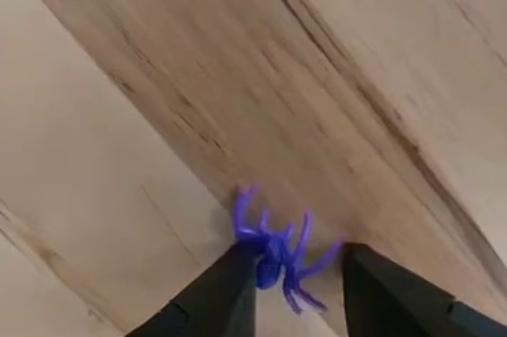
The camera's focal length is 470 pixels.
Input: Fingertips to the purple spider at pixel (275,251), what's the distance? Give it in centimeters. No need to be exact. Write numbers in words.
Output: One centimetre.
